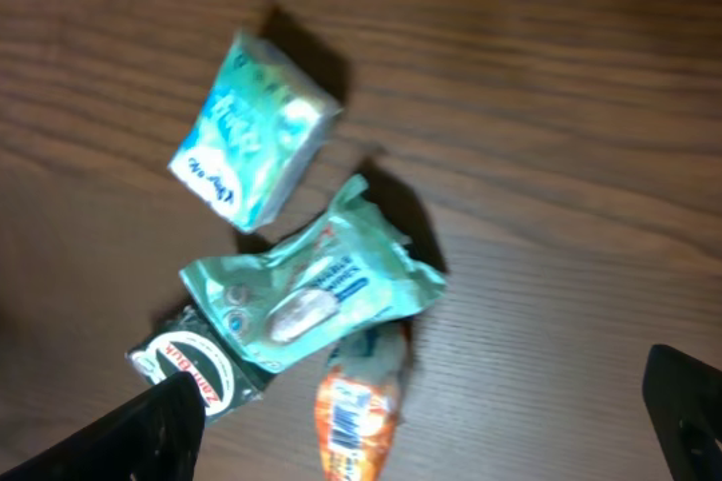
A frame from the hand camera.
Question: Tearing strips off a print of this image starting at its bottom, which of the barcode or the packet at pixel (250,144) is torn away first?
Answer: The barcode.

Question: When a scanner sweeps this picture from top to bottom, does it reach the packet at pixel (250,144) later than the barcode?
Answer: No.

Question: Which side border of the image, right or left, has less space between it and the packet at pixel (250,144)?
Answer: Left.

